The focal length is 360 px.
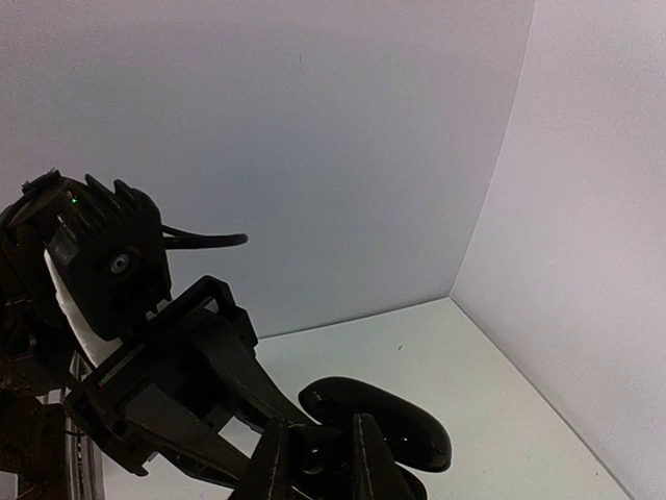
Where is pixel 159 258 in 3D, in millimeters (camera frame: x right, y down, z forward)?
(-57, 3, 114)

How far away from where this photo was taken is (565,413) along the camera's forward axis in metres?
0.510

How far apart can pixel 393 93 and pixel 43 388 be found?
0.503m

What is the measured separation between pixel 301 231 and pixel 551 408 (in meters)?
0.542

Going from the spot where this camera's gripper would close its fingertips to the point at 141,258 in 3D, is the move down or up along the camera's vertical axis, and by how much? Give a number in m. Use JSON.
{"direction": "up", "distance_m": 0.049}

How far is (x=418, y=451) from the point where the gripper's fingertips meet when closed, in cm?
3.2

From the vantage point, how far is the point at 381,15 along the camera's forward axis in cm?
38.3

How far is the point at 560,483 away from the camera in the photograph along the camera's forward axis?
15.26 inches

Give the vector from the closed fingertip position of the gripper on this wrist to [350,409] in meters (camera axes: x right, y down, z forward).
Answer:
(0.009, 0.000, 0.016)

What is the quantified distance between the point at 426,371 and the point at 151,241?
0.568 m

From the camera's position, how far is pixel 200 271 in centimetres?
48.0

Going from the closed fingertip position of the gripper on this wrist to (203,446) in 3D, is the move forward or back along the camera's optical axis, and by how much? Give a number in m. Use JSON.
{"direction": "forward", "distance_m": 0.020}

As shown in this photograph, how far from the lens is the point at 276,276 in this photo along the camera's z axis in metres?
0.542

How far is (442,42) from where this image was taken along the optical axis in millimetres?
435

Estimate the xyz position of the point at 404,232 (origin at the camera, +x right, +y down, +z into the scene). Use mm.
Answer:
(135, -31, 608)

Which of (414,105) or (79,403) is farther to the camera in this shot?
(414,105)

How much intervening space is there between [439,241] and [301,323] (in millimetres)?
302

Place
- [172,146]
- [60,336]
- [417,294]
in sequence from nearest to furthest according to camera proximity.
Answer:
[60,336] < [172,146] < [417,294]

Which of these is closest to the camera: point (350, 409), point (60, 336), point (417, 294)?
point (350, 409)

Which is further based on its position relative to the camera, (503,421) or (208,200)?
(503,421)

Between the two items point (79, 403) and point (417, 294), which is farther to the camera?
point (417, 294)

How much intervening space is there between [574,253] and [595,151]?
6.66 inches

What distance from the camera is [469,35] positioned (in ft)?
1.457

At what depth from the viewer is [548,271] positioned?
1.778 ft

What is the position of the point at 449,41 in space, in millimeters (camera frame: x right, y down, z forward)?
(179, -304, 438)

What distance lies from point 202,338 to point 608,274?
0.569m

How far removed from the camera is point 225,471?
109 millimetres
